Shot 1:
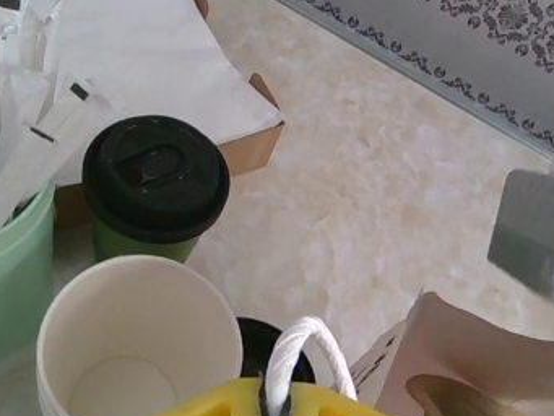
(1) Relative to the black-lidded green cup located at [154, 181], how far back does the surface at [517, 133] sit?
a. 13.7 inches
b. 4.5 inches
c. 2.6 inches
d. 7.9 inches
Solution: a
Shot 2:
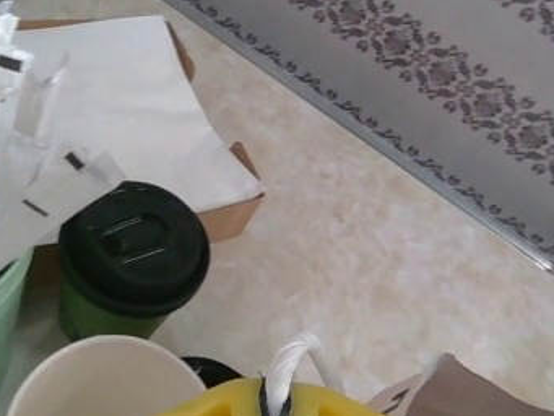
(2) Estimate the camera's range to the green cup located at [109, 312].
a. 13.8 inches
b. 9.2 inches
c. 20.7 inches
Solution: a
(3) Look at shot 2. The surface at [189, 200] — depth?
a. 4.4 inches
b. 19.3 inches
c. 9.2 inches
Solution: b
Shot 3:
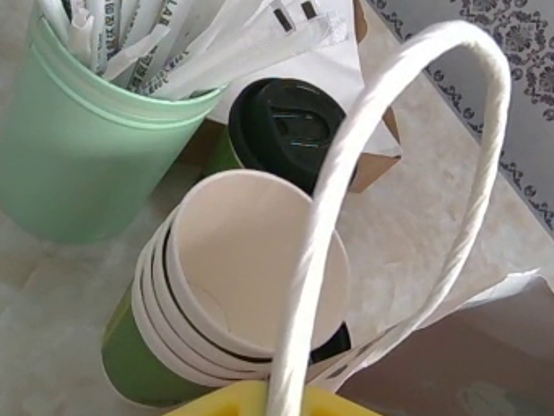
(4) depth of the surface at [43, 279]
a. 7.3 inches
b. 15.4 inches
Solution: b
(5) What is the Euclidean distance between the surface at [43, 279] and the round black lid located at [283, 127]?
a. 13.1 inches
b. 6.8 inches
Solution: b
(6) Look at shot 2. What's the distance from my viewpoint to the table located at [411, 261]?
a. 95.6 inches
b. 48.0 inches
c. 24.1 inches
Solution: c
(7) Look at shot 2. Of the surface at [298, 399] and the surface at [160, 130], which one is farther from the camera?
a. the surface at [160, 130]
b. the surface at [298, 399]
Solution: a
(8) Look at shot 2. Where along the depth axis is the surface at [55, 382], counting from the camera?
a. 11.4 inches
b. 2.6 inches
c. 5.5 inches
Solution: a
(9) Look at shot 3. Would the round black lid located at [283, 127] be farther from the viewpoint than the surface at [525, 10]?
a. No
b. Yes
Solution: a
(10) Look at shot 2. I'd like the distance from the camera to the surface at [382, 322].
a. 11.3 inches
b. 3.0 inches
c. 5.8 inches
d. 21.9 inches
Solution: d
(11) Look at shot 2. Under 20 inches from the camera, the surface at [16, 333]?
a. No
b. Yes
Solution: b
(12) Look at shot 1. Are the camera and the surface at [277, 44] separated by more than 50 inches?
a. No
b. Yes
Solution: a
